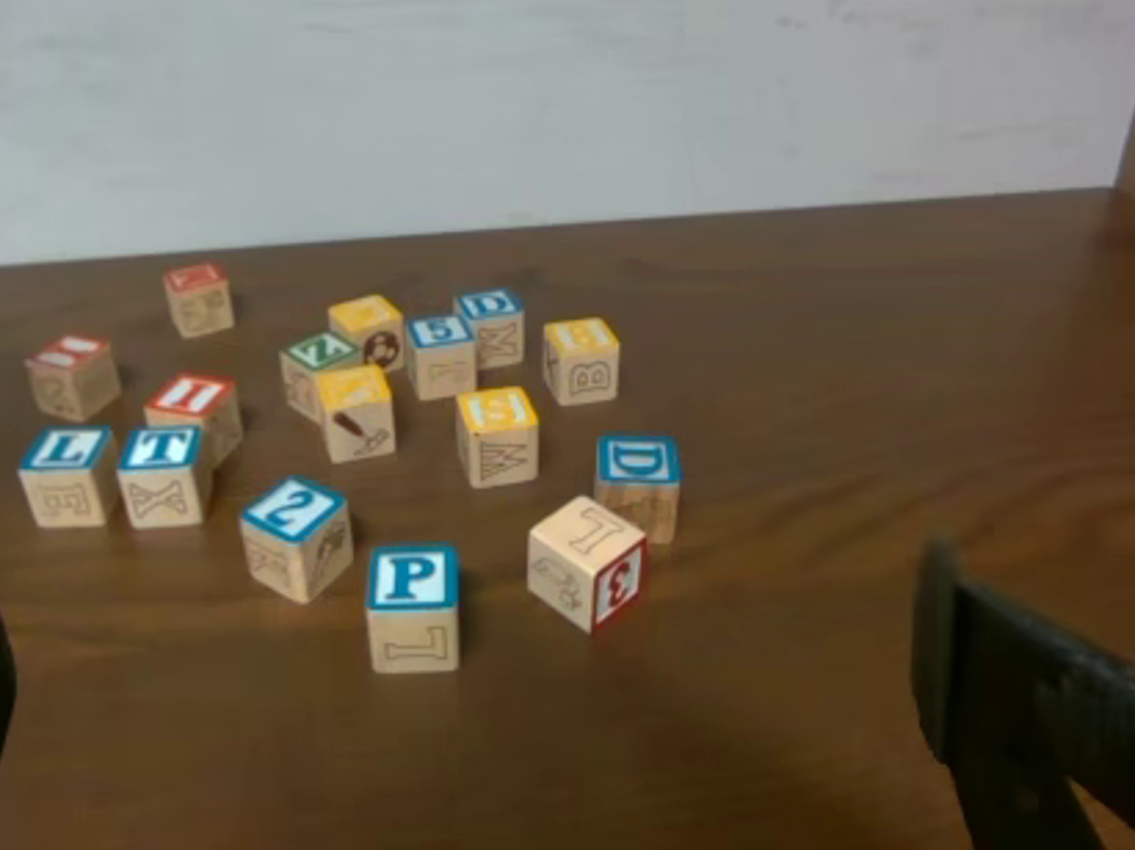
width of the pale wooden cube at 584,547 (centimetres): 4.2
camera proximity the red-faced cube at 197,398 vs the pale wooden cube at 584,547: pale wooden cube
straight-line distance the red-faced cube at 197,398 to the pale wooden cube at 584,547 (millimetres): 188
